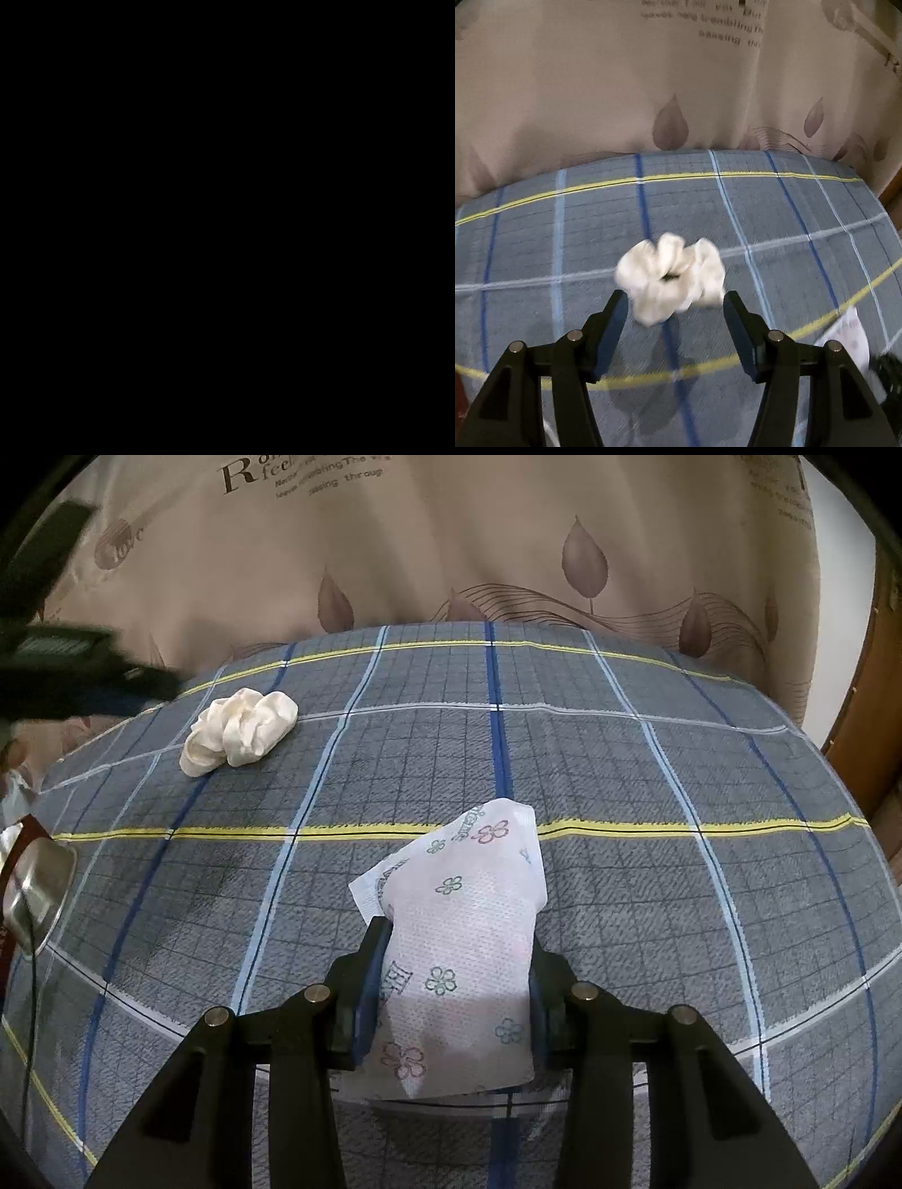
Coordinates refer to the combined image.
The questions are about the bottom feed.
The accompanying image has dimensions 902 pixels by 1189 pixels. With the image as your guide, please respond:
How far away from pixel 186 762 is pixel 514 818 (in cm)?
22.7

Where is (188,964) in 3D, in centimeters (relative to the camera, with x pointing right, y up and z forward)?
(-11.8, -5.7, 11.6)

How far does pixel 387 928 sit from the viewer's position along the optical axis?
0.344ft

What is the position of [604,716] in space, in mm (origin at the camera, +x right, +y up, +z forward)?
(104, 81, 208)

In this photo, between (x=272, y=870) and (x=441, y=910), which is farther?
(x=272, y=870)

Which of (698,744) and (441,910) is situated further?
(698,744)

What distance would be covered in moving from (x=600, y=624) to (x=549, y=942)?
13.80 inches

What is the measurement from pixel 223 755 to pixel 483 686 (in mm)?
193

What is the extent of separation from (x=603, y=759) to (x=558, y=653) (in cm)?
15.0

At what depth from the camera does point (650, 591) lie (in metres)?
0.257

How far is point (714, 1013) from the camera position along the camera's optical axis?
89 millimetres

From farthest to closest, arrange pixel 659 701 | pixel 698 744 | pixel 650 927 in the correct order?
pixel 659 701, pixel 698 744, pixel 650 927

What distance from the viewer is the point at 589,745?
0.617 feet

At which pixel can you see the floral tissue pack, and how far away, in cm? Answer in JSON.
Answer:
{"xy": [459, 935], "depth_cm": 9.3}

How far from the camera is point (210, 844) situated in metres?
0.162

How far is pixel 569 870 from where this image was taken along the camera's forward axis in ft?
0.447

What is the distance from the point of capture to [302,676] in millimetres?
276

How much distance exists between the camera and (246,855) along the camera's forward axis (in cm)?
15.5
